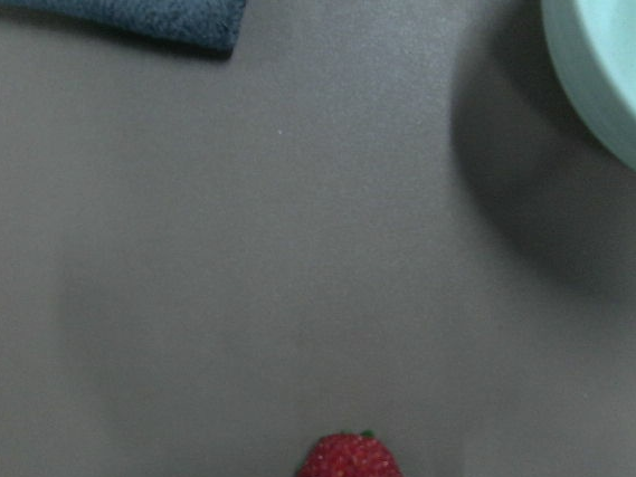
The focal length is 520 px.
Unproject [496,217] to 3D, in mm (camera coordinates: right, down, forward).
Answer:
(58, -7, 167)

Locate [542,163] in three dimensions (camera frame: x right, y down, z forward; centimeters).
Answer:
(7.3, -2.4, 16.8)

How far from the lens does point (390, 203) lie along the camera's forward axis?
16.7 cm

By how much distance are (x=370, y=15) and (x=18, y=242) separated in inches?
5.37

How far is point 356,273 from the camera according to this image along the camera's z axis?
0.166 m

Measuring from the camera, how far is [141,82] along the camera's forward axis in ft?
0.556

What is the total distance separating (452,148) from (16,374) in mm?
158

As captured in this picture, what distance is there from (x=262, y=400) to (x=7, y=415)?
8.2 centimetres

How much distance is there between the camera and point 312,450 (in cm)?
16.2

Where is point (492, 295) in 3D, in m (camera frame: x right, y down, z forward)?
(0.056, 0.018, 0.166)

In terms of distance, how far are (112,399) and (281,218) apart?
7.9 cm

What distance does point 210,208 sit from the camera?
0.549 ft

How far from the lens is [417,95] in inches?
6.66

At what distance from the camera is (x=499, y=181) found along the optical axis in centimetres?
16.8

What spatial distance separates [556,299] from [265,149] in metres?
0.105

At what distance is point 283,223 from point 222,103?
4.4 centimetres

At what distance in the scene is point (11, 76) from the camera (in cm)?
17.0

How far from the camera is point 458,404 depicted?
16.4cm
